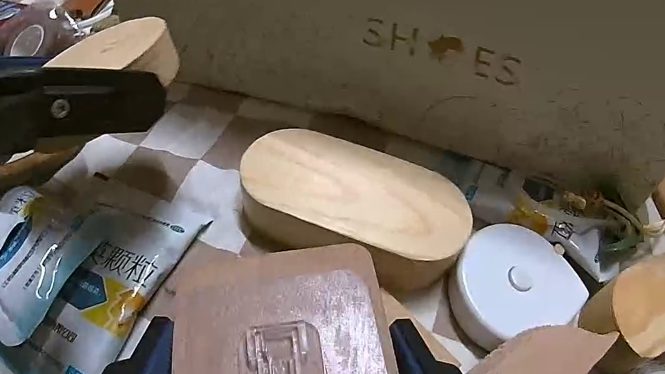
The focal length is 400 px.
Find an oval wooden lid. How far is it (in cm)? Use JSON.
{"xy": [363, 195], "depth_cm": 14.0}
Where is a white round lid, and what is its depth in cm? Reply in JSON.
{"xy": [513, 281], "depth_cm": 12.8}
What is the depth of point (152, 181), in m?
0.175
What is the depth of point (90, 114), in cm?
9.2
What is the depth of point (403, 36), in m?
0.142
